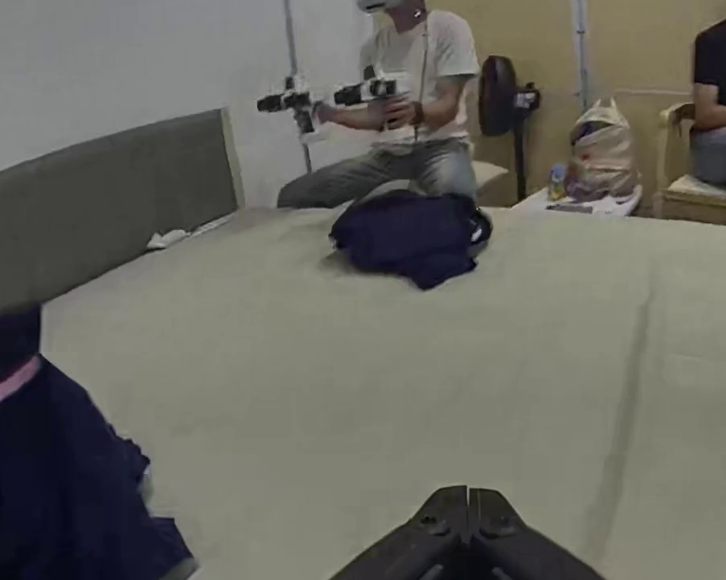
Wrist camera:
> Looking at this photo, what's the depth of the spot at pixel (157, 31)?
Approximately 133.4 cm.
